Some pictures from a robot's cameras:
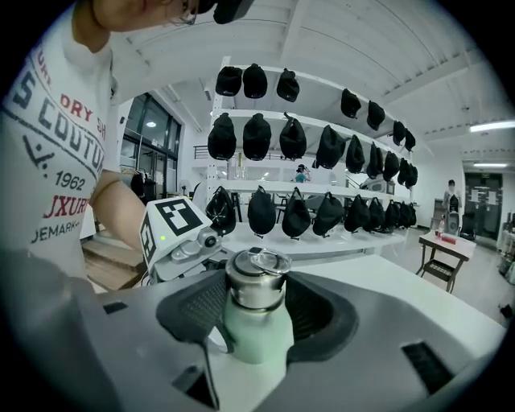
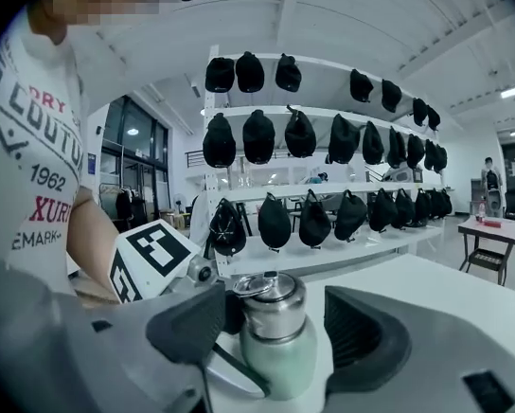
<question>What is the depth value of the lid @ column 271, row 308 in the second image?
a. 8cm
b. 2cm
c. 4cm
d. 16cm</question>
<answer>a.</answer>
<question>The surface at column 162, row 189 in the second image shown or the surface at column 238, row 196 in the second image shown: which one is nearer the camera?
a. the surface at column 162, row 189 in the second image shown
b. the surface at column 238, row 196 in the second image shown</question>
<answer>b.</answer>
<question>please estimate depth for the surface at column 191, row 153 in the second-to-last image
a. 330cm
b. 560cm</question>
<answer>b.</answer>
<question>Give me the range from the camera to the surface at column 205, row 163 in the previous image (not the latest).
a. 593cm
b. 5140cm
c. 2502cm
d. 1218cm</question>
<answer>a.</answer>
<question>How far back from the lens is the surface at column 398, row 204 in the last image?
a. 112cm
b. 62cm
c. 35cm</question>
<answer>b.</answer>
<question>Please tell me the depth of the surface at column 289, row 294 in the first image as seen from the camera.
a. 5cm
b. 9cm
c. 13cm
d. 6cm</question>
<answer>b.</answer>
